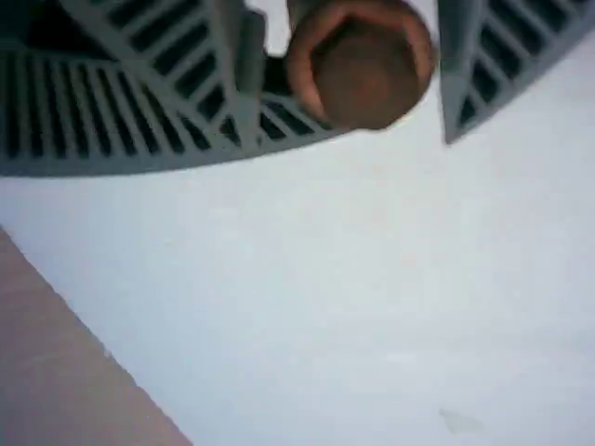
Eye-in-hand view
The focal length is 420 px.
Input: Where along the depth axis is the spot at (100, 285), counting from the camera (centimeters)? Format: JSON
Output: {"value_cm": 22.2}
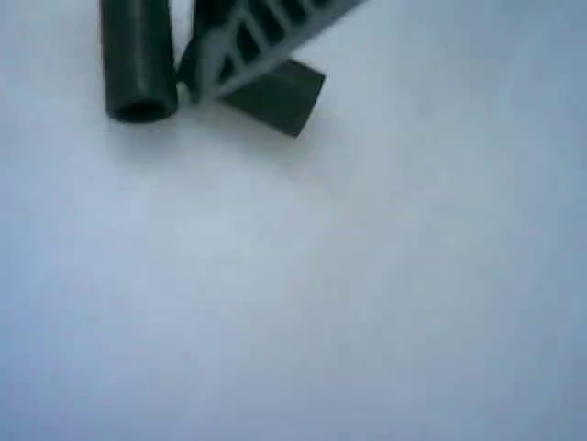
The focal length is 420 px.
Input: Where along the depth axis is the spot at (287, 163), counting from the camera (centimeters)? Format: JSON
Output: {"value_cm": 25.6}
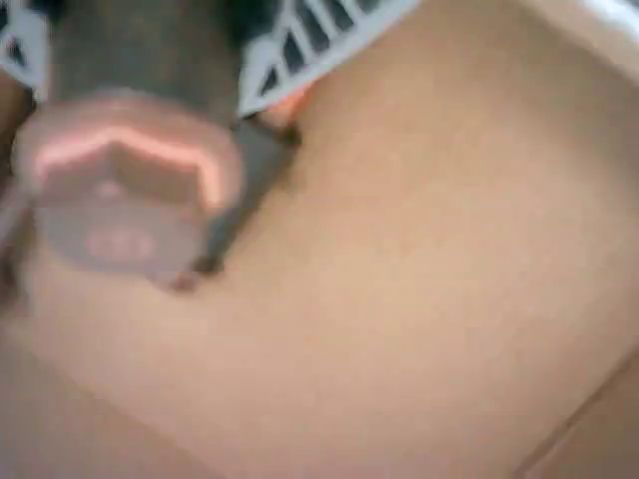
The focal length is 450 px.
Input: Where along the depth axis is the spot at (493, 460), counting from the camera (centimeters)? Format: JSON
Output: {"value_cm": 22.0}
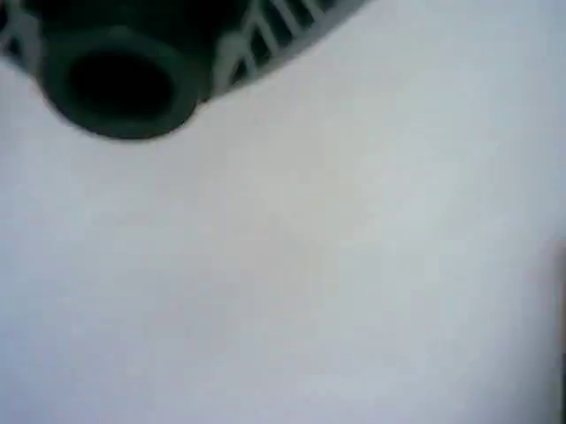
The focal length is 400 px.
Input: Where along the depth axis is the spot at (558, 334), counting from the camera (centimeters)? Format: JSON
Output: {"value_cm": 20.0}
